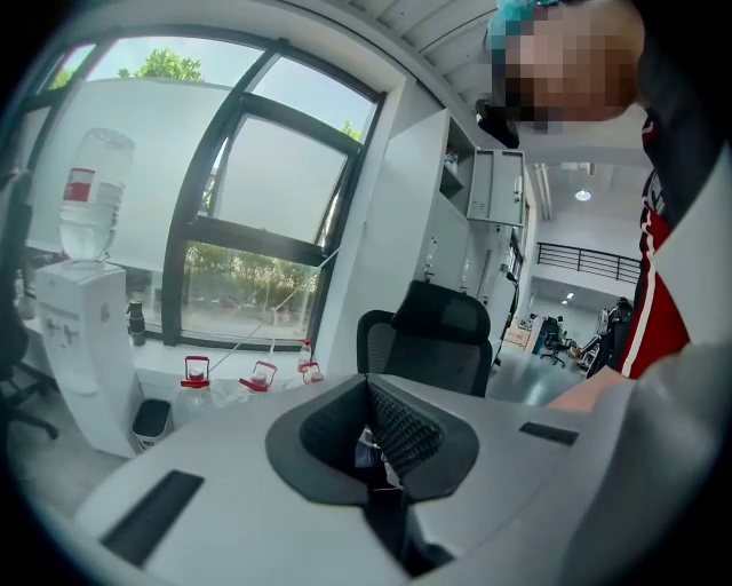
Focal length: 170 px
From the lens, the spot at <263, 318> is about 108.6 cm away.
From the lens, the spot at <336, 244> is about 114.3 cm away.
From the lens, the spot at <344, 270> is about 101.4 cm away.
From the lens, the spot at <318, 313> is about 118.8 cm away.
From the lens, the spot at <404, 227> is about 66.2 cm away.
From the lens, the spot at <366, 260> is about 84.3 cm away.
